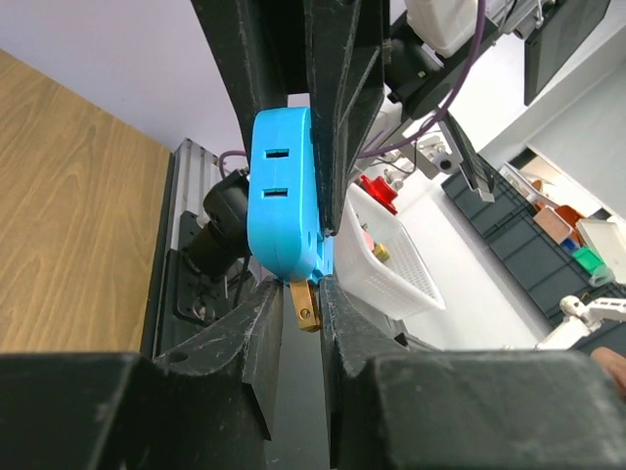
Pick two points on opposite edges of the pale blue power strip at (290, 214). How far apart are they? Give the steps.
Actual size ≈ 5.5 cm
Edges: (290, 108), (290, 281)
Size in the image = 281 - 108 = 173 px
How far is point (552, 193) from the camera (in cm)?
232.2
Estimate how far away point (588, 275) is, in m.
1.818
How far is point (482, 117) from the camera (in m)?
2.321
